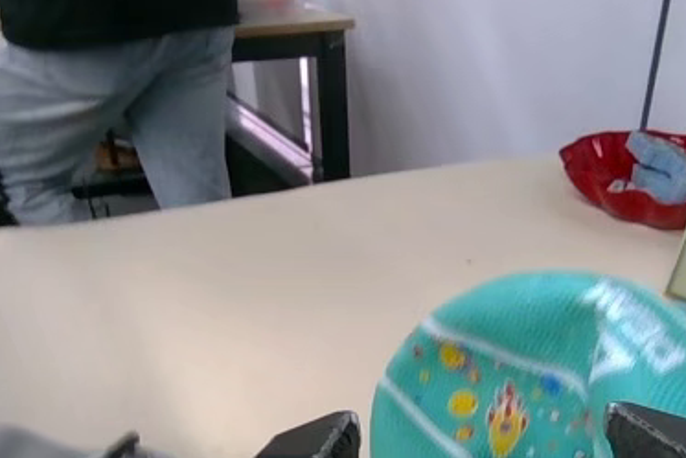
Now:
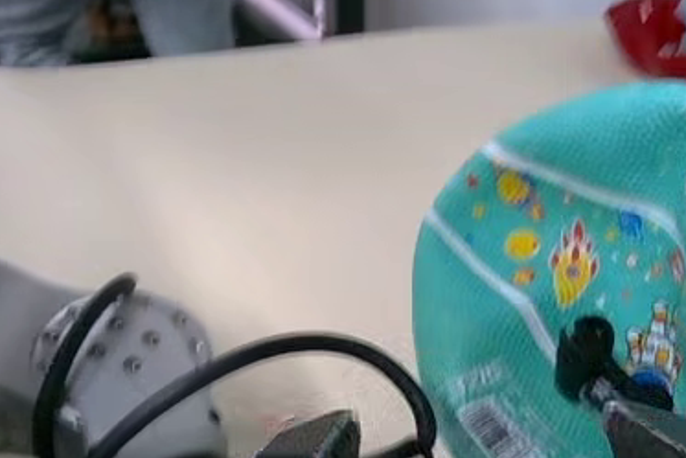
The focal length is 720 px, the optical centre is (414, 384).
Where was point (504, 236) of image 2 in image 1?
[447, 397]
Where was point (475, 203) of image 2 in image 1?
[421, 370]
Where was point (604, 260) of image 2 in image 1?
[532, 416]
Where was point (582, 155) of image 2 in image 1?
[505, 331]
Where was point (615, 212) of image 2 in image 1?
[536, 376]
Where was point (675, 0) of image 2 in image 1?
[624, 136]
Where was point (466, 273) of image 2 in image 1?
[415, 430]
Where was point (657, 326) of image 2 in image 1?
out of view
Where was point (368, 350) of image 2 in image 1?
out of view
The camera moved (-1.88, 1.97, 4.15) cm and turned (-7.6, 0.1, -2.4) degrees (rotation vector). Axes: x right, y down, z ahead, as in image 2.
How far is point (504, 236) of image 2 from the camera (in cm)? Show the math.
Same point in image 1: (447, 397)
Lens distortion: small
With the camera's turn undone = (447, 397) rotated by (7.6, -0.1, 2.4) degrees = (447, 303)
Disparity in y = 303 − 236 = 67 px
Pixels from centre = 303 − 384 = -81 px
Depth = (focal length × move down − pixels from centre × move ahead) / disparity = (720 × 1.97 − (-81) × 4.15) / 67 = (1418.4 − (-336.15)) / 67 = 1754.55 / 67 = 26.2 cm
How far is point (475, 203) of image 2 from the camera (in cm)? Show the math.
Same point in image 1: (421, 370)
Lens distortion: small
With the camera's turn undone = (421, 370) rotated by (7.6, -0.1, 2.4) degrees = (422, 274)
Disparity in y = 274 − 203 = 71 px
Pixels from centre = 274 − 384 = -110 px
Depth = (focal length × move down − pixels from centre × move ahead) / disparity = (720 × 1.97 − (-110) × 4.15) / 71 = (1418.4 − (-456.5)) / 71 = 1874.9 / 71 = 26.4 cm
